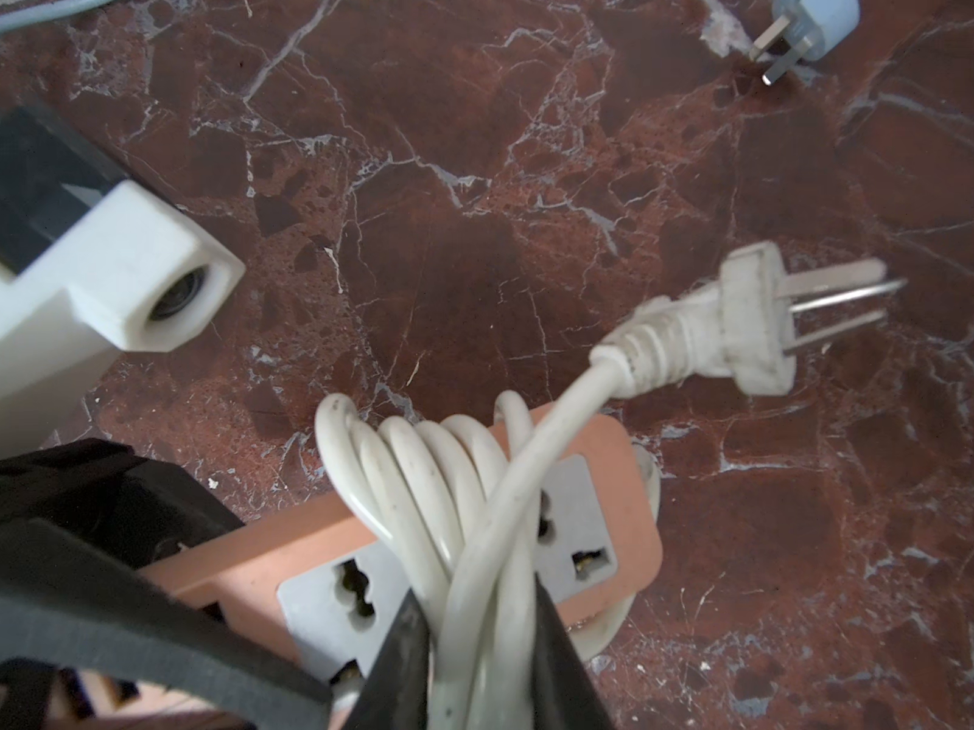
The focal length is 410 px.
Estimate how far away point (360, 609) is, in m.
0.103
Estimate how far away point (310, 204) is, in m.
0.240
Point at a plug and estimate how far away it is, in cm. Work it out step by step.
Pixel: (719, 333)
Endpoints: (719, 272), (788, 390)
Apparent size = √((788 − 719)² + (390 − 272)²) = 137 px
Physical size ≈ 2.9 cm
Depth = focal length × physical size / apparent size = 410 × 2.9 / 137 = 8.7 cm
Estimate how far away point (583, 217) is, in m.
0.224
